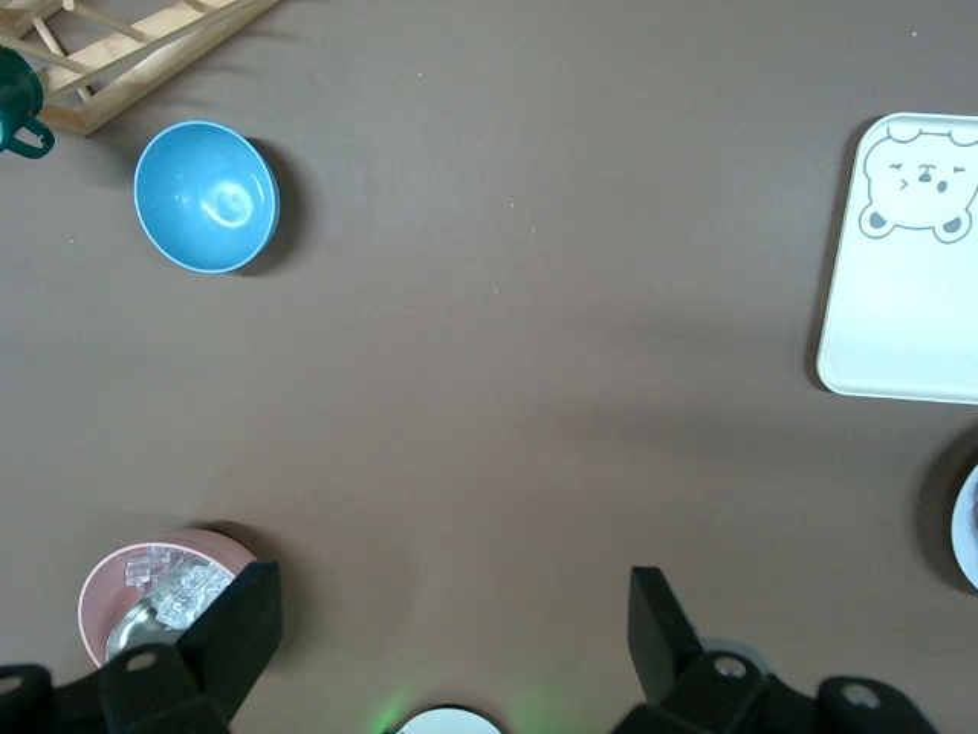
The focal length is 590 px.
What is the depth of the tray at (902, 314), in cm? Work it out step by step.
True size ≈ 27.4 cm
Opposite edges: (897, 113), (897, 398)
Size in pixels = 398 - 113 = 285 px
Depth = focal length × true size / size in pixels = 590 × 27.4 / 285 = 56.7 cm
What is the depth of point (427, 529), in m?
0.664
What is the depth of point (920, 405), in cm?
60.5
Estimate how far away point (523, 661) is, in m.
0.695
